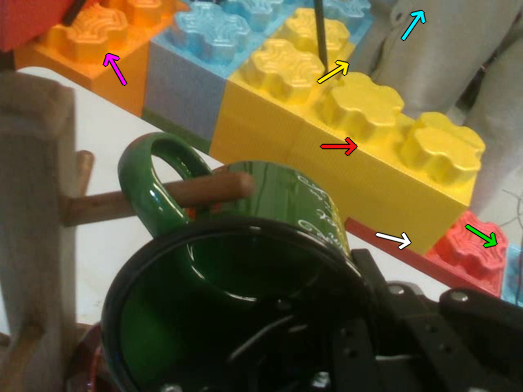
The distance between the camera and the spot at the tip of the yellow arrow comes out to 116.3 cm.
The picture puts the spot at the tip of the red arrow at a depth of 91.7 cm.
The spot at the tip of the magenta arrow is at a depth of 90.2 cm.
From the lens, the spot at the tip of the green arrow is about 107.2 cm away.
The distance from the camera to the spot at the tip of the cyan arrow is 96.7 cm.
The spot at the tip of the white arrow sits 101.3 cm from the camera.
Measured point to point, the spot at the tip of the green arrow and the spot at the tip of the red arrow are 41.0 cm apart.
